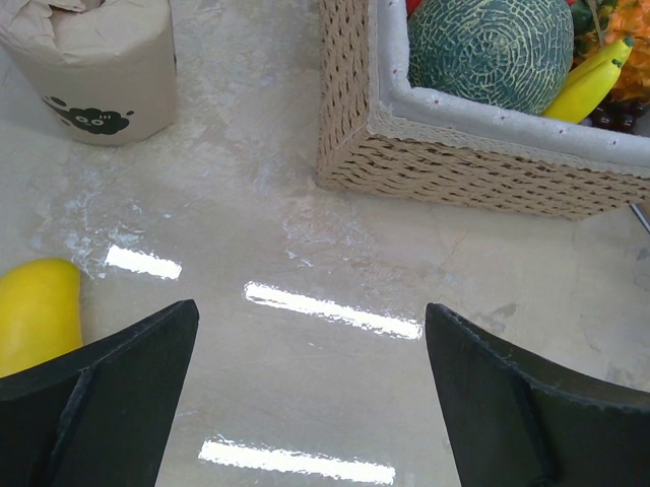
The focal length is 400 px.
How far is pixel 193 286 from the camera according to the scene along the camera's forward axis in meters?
0.34

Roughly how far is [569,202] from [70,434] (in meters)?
0.47

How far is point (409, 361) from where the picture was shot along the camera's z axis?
1.277ft

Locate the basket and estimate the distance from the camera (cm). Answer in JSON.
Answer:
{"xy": [456, 171], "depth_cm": 34.2}

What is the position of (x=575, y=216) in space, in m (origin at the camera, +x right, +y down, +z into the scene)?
(0.294, -0.036, 0.473)

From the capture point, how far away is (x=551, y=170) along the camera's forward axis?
0.34m

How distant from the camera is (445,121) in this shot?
248mm

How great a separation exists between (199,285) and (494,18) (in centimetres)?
29.3

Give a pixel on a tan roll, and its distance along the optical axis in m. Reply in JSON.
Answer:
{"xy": [95, 65], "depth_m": 0.245}

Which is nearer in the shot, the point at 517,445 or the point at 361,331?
the point at 517,445

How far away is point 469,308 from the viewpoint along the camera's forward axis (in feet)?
1.38

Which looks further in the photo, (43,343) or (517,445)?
(43,343)

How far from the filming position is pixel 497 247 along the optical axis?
0.45 metres

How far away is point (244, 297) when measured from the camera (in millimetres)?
352

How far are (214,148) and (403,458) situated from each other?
34.0 centimetres

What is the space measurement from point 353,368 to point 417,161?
196mm

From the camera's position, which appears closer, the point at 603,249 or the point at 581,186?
the point at 581,186

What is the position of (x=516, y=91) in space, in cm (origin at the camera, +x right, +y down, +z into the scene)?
(12.0, -10.0, 25.4)

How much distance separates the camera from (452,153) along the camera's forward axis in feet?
1.01
